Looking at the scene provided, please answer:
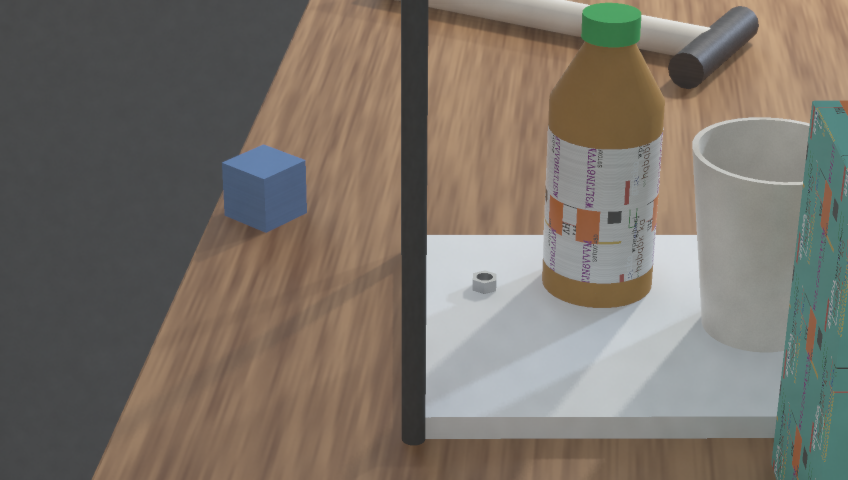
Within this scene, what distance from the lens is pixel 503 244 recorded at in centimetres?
102.1

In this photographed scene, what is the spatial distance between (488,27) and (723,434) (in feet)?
1.867

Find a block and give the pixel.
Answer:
[264, 188]

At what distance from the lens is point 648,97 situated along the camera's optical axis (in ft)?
3.002

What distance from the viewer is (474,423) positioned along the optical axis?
863mm

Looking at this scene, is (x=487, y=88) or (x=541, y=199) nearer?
(x=541, y=199)

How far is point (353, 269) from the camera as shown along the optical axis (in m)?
1.020

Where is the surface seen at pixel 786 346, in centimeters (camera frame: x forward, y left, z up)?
(81.5, -16.4, -4.8)

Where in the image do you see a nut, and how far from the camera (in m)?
[484,282], 0.967 m

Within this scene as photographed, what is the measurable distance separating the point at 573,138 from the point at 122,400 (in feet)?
4.436

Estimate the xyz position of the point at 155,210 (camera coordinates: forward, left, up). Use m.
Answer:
(2.633, 0.393, 0.043)

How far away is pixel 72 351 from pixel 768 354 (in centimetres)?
149.7

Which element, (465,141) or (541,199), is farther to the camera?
(465,141)

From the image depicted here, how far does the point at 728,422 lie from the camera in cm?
86.5

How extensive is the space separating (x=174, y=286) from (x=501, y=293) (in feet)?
4.943

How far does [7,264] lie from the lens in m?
2.481

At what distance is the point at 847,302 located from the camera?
70.8 centimetres

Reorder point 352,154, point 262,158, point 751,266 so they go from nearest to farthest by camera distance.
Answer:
point 751,266, point 262,158, point 352,154

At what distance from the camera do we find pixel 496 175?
1132mm
